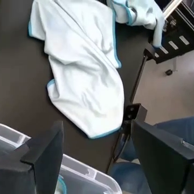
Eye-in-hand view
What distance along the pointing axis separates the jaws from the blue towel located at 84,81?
25.1 centimetres
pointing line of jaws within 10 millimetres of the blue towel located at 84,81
no
